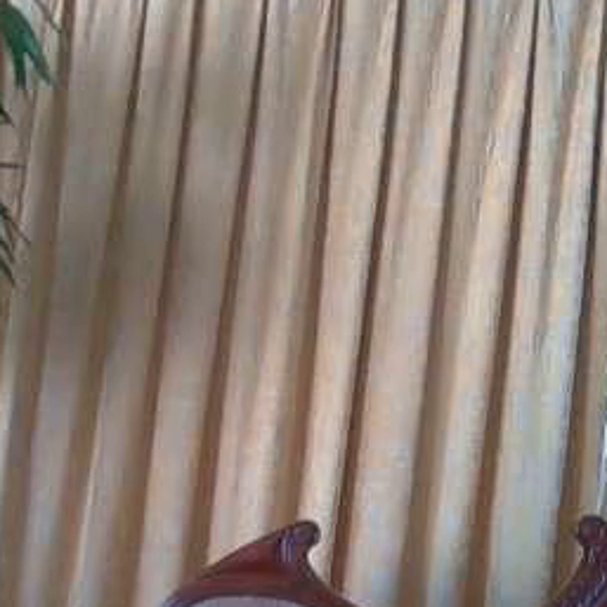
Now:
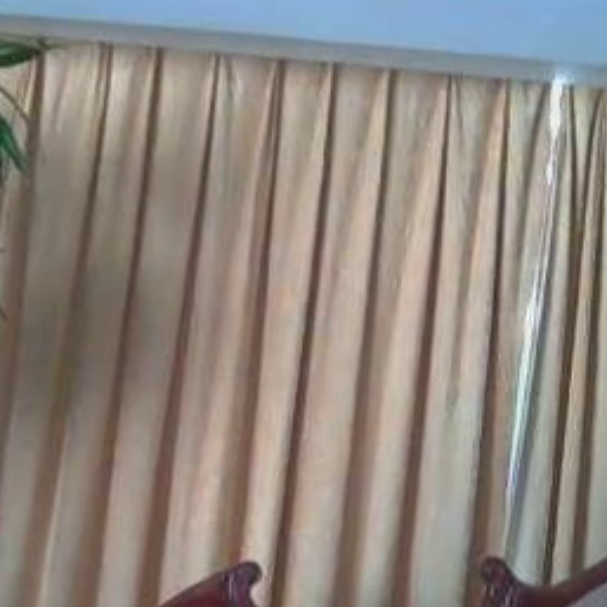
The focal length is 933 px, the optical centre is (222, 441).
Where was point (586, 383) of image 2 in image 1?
out of view
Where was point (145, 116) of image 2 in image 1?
[189, 21]
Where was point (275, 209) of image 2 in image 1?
[336, 123]
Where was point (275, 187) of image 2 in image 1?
[336, 98]
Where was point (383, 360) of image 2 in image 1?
[461, 293]
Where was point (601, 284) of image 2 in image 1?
out of view
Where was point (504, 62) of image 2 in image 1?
out of view
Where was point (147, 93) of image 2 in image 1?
out of view
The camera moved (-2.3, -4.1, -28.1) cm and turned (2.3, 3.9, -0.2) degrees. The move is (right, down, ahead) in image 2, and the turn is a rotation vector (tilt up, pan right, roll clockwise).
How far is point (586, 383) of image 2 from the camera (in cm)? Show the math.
In image 1: out of view, so can't triangulate
Depth ≈ 265.3 cm
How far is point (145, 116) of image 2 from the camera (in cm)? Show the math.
In image 1: (189, 21)
Lens distortion: small
Without the rotation = (189, 21) rotated by (-2.3, -3.9, 0.2) degrees = (128, 63)
Disparity in y = 63 − 116 = -53 px
Pixels from centre = 63 − 441 = -378 px
Depth = (focal length × move down − pixels from centre × move ahead) / disparity = (933 × (-4.1) − (-378) × (-28.1)) / (-53) = (-3825.3 − 10621.8) / (-53) = -14447.1 / (-53) = 272.6 cm
